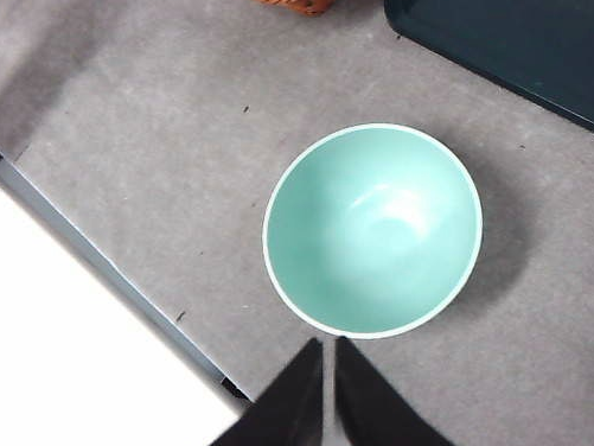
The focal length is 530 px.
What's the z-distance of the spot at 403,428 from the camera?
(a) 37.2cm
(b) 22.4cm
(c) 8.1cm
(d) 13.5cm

(c)

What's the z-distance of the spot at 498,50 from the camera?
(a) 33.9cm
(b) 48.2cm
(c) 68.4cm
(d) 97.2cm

(a)

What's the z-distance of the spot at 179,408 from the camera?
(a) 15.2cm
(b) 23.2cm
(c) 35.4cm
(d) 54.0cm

(c)

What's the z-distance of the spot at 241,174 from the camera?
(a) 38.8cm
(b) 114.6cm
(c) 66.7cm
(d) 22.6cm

(a)

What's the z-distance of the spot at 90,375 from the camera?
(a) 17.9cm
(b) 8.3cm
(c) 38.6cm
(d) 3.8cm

(c)

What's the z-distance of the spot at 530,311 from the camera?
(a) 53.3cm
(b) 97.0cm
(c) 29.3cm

(c)

